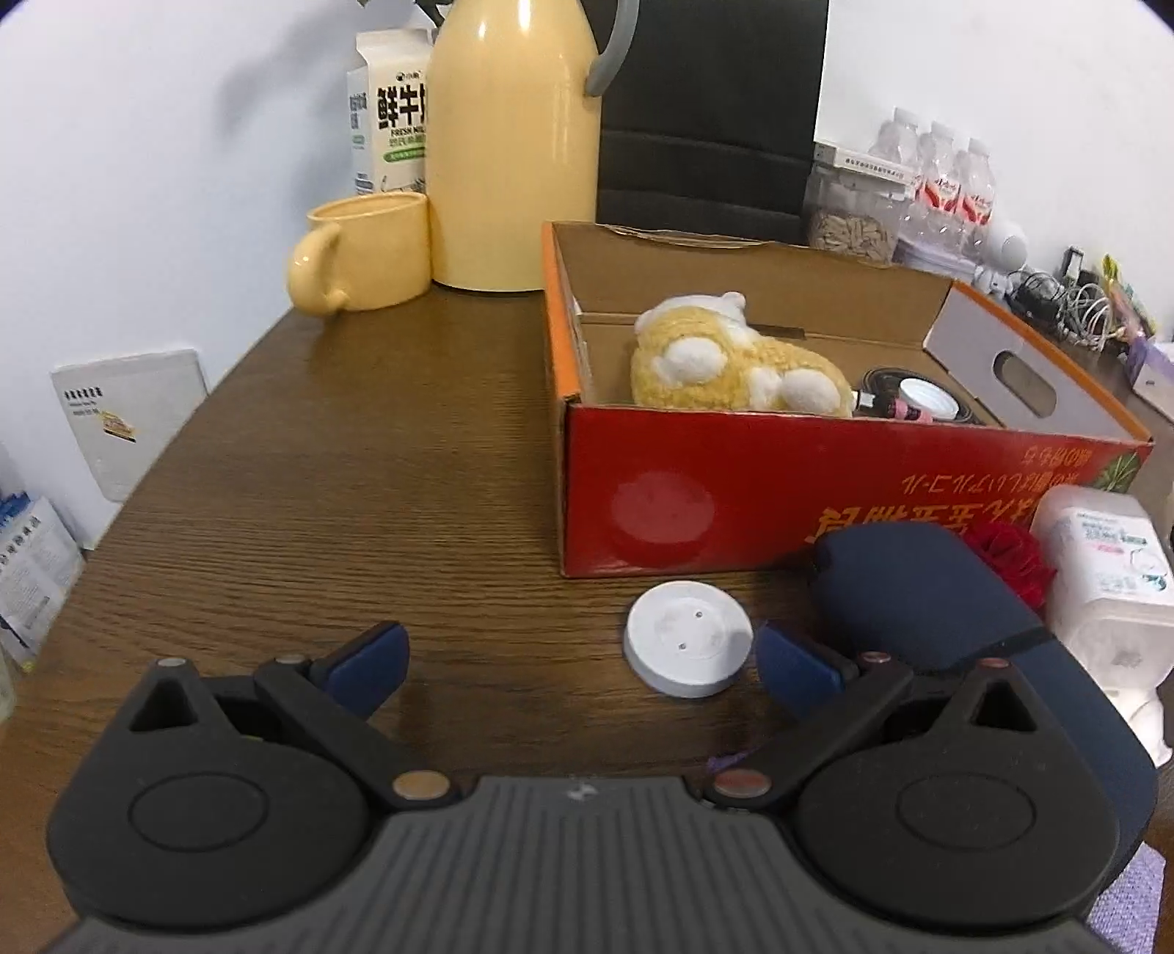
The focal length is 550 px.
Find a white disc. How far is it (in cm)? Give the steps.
Pixel: (687, 634)
Endpoints: (629, 612), (743, 665)
Apparent span = sqrt((743 - 629)**2 + (665 - 612)**2) = 126 px
True span ~ 3.9 cm
Distance from the camera = focal length * true span / apparent span = 550 * 3.9 / 126 = 17.0 cm
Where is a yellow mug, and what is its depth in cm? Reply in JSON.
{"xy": [365, 256], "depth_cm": 34.8}
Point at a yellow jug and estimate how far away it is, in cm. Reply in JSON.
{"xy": [519, 78], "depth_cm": 29.8}
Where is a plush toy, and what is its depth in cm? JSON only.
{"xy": [698, 356], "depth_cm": 21.6}
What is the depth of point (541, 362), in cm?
31.3
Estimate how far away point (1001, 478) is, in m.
0.172
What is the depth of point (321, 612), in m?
0.174
